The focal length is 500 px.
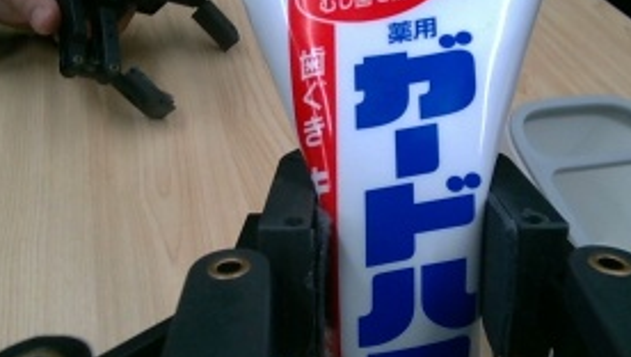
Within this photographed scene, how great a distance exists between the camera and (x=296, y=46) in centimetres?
7.5

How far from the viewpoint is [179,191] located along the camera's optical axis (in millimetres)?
327

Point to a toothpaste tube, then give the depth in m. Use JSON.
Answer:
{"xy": [405, 127], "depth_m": 0.078}

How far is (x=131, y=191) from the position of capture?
1.068 feet

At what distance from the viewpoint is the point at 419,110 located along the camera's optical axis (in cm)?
7.7

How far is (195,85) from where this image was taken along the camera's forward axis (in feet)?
1.295

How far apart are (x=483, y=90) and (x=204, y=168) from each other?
282mm

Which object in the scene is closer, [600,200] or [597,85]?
[600,200]

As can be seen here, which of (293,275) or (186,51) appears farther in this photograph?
(186,51)

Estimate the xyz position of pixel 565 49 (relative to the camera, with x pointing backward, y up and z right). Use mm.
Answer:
(-445, 122, 236)

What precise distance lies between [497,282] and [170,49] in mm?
400

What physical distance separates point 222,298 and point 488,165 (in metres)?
0.047

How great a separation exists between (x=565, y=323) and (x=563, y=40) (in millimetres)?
461

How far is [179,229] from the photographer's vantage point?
30.7cm

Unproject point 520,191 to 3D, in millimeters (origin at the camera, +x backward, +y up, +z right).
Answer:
(-82, -2, 35)

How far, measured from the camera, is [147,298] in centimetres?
27.7

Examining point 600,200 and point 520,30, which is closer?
point 520,30

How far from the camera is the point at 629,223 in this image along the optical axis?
0.987 feet
